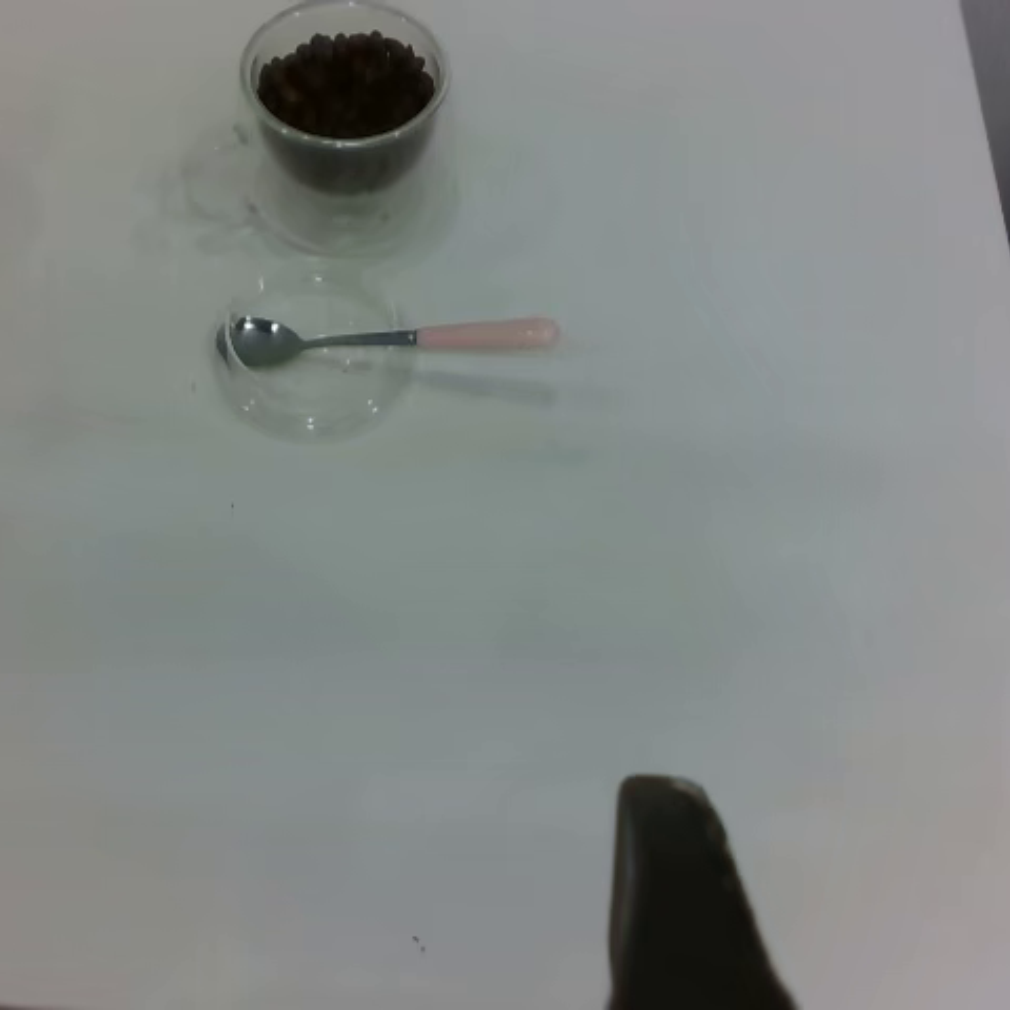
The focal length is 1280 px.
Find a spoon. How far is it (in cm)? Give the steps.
Position in the image: (261, 341)
Edge pixels: (217, 341), (556, 341)
Size in the image = 556 - 217 = 339 px
Physical size ≈ 14.8 cm
Depth = focal length · physical size / size in the image = 1280 · 14.8 / 339 = 55.9 cm
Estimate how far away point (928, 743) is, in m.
0.479
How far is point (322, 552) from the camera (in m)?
0.516
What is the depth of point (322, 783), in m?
0.470
